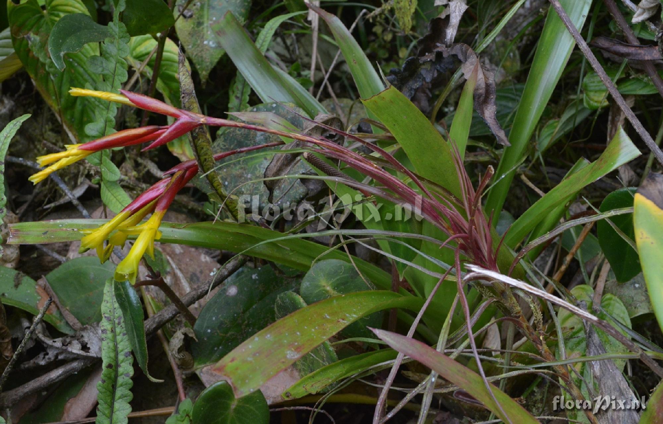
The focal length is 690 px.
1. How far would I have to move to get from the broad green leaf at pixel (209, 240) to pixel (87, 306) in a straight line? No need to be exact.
0.13 meters
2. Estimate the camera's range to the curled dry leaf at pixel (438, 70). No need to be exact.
0.48 meters
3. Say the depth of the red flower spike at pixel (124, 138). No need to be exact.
0.35 meters
